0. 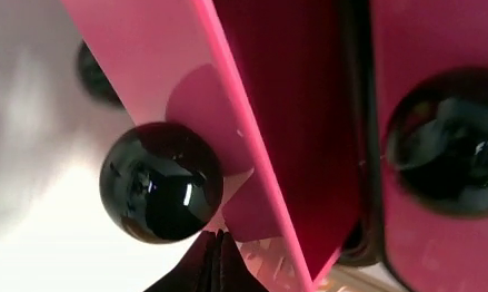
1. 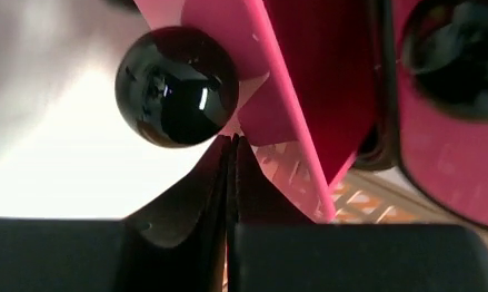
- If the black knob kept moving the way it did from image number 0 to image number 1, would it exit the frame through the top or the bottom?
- The top.
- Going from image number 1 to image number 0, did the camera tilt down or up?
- Up.
